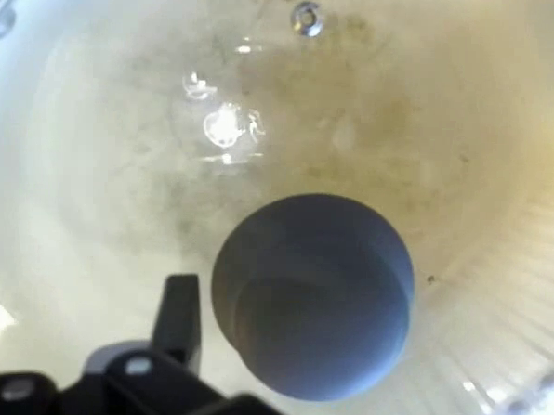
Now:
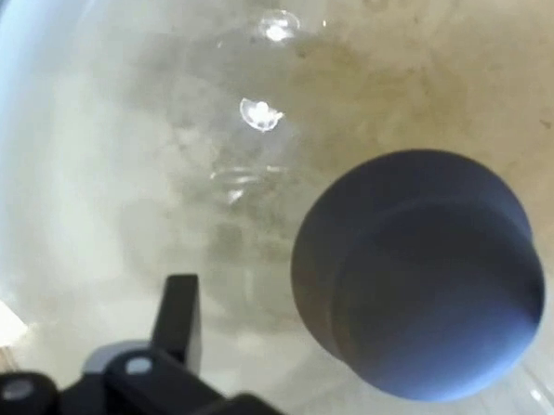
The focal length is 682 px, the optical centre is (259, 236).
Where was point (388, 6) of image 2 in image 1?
[322, 54]
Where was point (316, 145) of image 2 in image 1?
[260, 170]
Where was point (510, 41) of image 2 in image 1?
[432, 87]
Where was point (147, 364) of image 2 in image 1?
on the gripper
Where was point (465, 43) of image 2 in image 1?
[392, 87]
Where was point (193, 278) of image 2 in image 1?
on the gripper
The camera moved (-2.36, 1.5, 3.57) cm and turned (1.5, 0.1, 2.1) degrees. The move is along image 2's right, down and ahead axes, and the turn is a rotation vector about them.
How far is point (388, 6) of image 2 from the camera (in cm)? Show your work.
Same point in image 1: (322, 54)
Lens distortion: small
Without the rotation = (322, 54) rotated by (-1.5, -0.1, -2.1) degrees = (314, 71)
Disparity in x = 314 - 388 = -74 px
Pixels from centre = 314 - 259 = 55 px
Depth = (focal length * move right - pixels from centre * move ahead) / disparity = (682 * (-2.36) - 55 * 3.57) / (-74) = (-1609.52 - 196.35) / (-74) = -1805.87 / (-74) = 24.4 cm
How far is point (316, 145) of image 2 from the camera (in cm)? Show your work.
Same point in image 1: (260, 170)
Lens distortion: small
Without the rotation = (260, 170) rotated by (-1.5, -0.1, -2.1) degrees = (257, 188)
Disparity in x = 257 - 316 = -59 px
Pixels from centre = 257 - 259 = -2 px
Depth = (focal length * move right - pixels from centre * move ahead) / disparity = (682 * (-2.36) - (-2) * 3.57) / (-59) = (-1609.52 - (-7.14)) / (-59) = -1602.38 / (-59) = 27.2 cm
